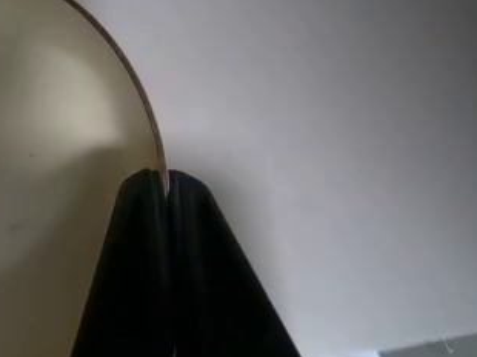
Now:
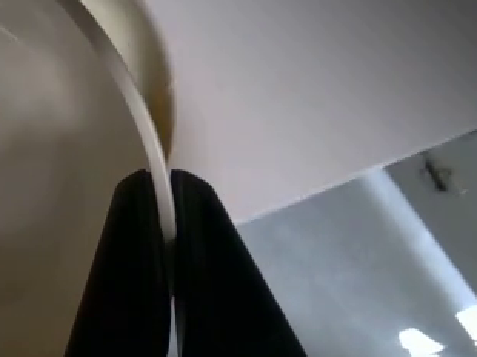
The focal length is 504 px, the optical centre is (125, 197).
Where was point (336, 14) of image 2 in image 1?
[383, 128]
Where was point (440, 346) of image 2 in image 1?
out of view
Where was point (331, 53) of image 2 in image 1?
[370, 174]
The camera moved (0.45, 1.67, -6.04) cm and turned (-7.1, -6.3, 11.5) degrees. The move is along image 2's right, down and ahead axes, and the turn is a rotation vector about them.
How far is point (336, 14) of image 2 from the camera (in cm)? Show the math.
Same point in image 1: (383, 128)
Lens distortion: small
Without the rotation = (383, 128) rotated by (7.1, 6.3, -11.5) degrees = (439, -5)
Disparity in x = 439 - 336 = 103 px
Pixels from centre = 439 - 125 = 314 px
Depth = (focal length * move right - pixels from centre * move ahead) / disparity = (504 * 0.45 - 314 * (-6.04)) / 103 = (226.8 - (-1896.56)) / 103 = 2123.36 / 103 = 20.6 cm
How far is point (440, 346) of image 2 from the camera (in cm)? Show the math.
Same point in image 1: out of view, so can't triangulate
Depth ~ 56.3 cm
